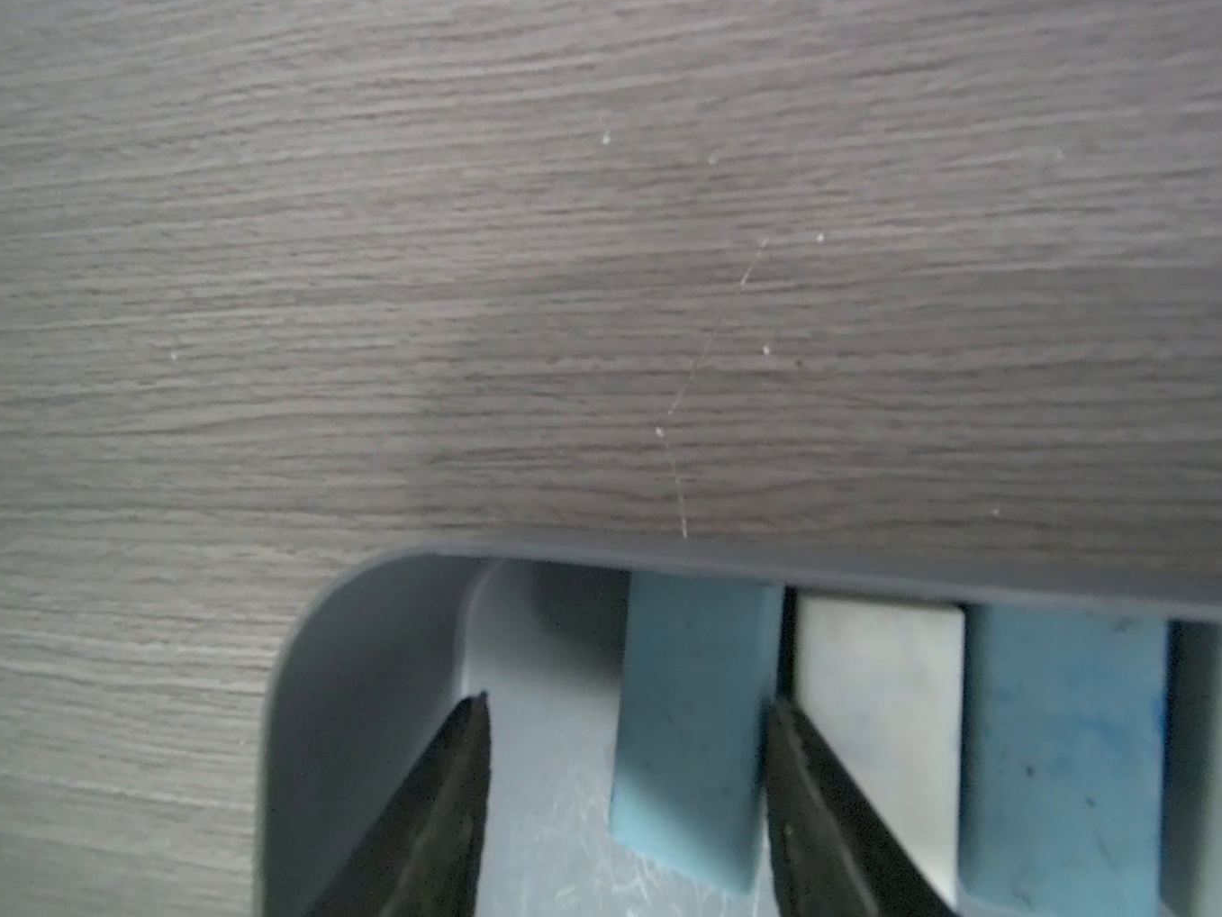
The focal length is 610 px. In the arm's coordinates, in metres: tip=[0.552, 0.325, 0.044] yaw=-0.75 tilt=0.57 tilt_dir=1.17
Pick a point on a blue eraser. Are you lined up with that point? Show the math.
Blue eraser: pixel (688, 725)
Going straight down, the gripper lands at: (647, 724)
Offset right in the picture ≈ 0.006 m
Offset up in the picture ≈ 0.000 m
Picture right, in the arm's axes = (cos(yaw), sin(yaw)) = (cos(-0.75), sin(-0.75)) = (0.732, -0.682)
Picture up, in the arm's axes = (-sin(yaw), cos(yaw)) = (0.682, 0.732)
Move = offset right · picture right + offset up · picture up = 0.006 · (0.732, -0.682) + 0.000 · (0.682, 0.732) = (0.004, -0.004) m
New position = tip + move = (0.552, 0.325) + (0.004, -0.004) = (0.556, 0.321) m
Distance to move = √(0.004² + (-0.004)²) = 0.006 m
Lined up (within 0.02 m)? 0.006 < 0.02, so yes
